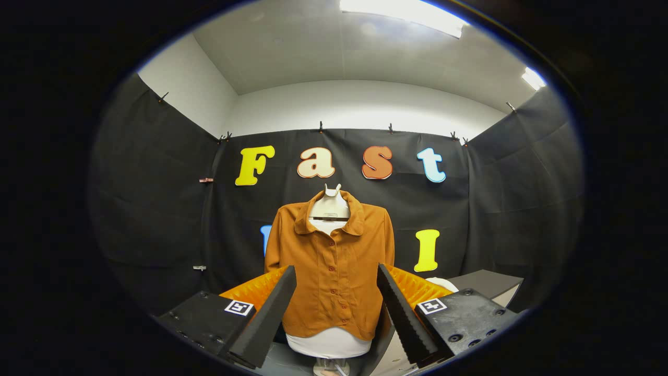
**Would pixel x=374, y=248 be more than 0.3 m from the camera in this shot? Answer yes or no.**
yes

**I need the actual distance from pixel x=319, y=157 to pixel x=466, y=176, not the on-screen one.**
1.146 m

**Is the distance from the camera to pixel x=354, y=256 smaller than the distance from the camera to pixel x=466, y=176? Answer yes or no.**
yes

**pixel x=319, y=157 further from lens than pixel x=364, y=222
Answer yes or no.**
yes

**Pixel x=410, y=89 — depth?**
1.749 m

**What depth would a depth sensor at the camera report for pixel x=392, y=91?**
1.725 m

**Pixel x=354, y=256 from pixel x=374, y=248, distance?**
0.074 m

